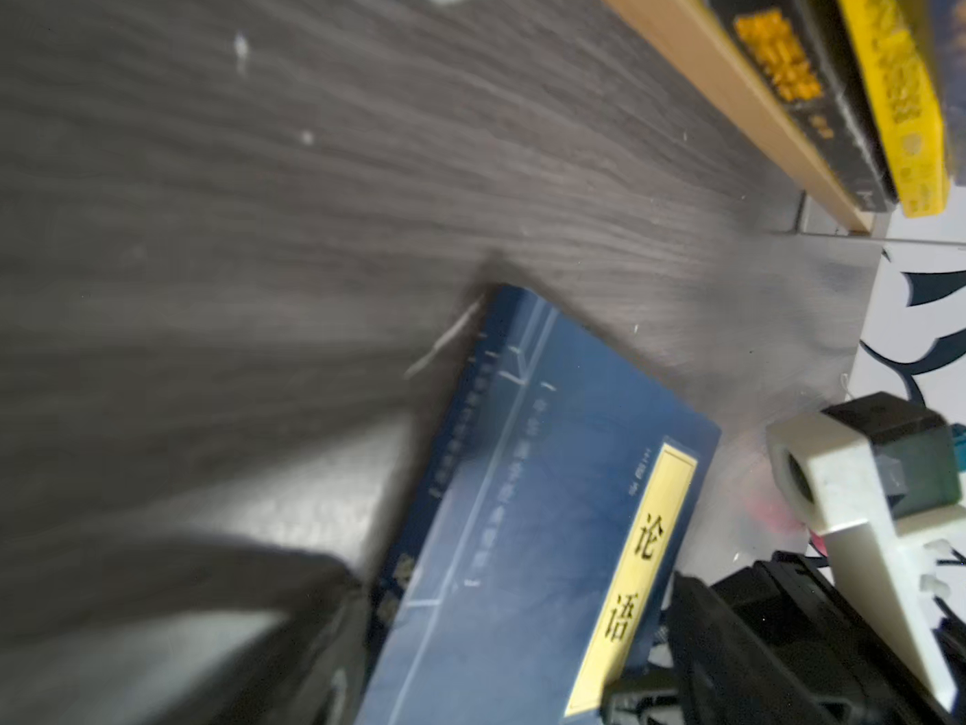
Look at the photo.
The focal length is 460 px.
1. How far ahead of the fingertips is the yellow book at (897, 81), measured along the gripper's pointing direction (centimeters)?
4.5
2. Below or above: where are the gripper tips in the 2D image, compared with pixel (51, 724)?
above
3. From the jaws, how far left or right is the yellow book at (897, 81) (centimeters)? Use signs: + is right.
7.9
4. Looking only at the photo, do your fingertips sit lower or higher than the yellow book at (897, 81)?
lower
